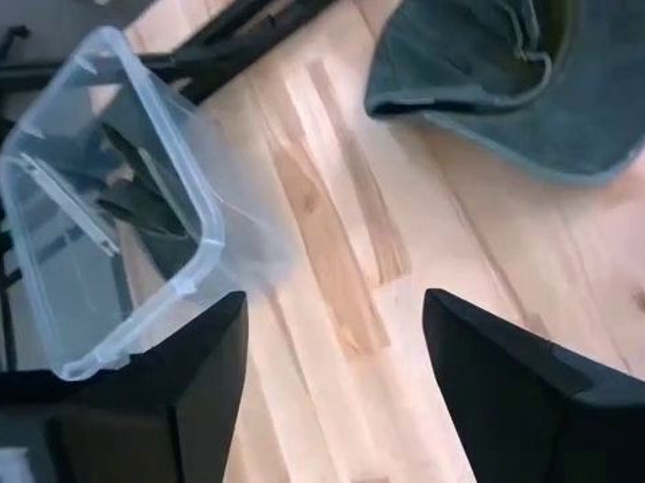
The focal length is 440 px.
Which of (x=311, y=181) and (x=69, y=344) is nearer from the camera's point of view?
(x=69, y=344)

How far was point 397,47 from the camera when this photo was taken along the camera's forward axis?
0.38 m

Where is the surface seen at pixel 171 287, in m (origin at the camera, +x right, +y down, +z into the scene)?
(-0.102, 0.031, 0.290)

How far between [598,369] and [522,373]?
0.01 m

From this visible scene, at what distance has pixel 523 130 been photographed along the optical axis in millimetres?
321

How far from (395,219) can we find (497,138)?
107 millimetres

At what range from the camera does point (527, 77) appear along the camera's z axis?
33.3cm

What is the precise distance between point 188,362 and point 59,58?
443mm

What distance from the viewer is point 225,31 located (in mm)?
484

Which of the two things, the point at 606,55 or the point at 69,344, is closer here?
the point at 606,55

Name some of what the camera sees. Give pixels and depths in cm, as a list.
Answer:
- hat (554, 81): 32.7 cm

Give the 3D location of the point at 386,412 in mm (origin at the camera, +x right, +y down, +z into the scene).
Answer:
(52, 140, 359)

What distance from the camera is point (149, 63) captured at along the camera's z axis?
0.43 meters

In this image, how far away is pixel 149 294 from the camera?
0.49 metres

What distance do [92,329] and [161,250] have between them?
121 mm

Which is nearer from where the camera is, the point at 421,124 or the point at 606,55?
the point at 606,55

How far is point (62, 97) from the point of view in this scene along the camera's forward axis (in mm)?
399

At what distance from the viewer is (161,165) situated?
333mm
